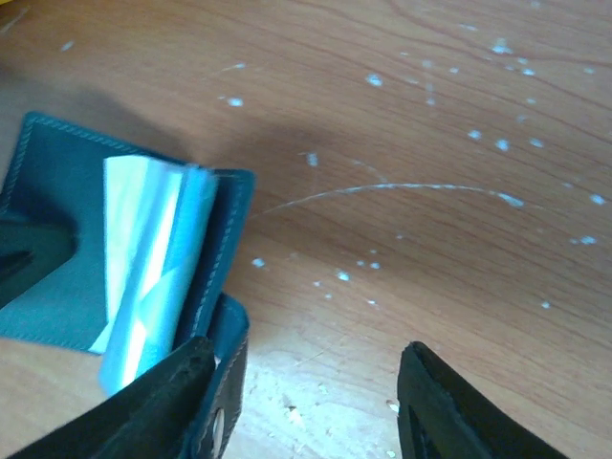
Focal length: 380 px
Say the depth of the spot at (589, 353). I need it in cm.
15.6
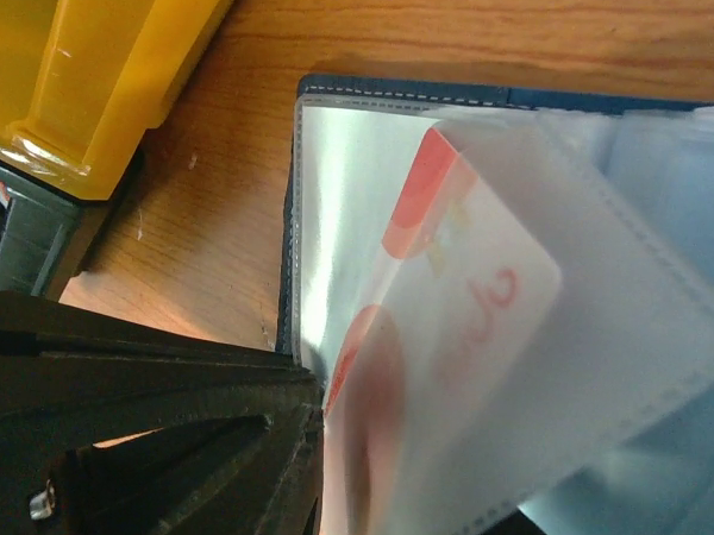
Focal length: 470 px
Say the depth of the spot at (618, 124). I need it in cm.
7.5
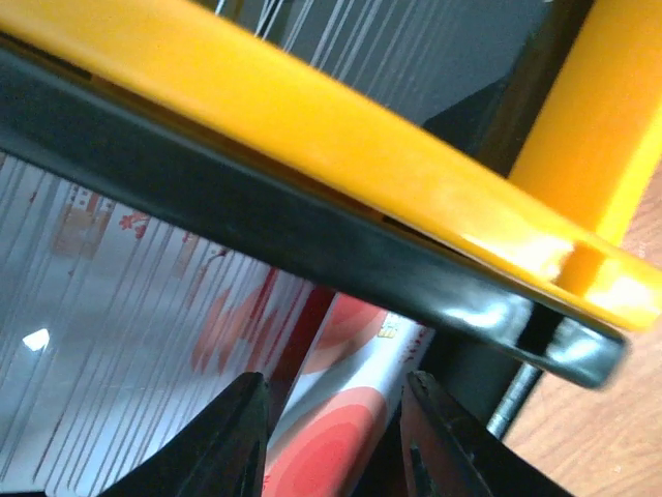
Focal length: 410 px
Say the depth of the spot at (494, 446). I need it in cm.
6.0
